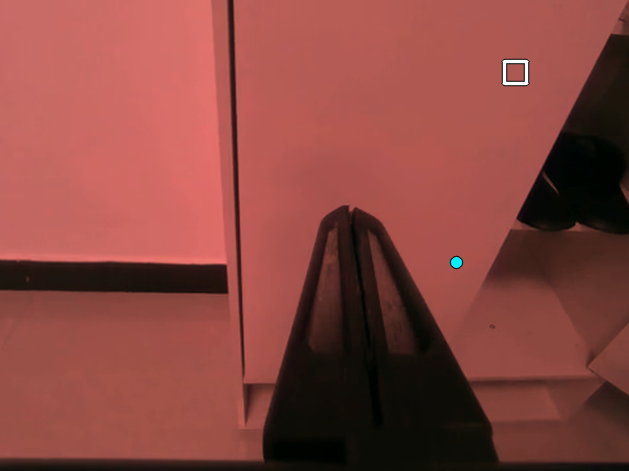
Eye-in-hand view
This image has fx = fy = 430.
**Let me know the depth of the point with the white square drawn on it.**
28.0 centimeters

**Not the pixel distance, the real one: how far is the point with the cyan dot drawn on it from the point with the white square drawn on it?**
17.8 centimeters

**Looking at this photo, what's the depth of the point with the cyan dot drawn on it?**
40.0 centimeters

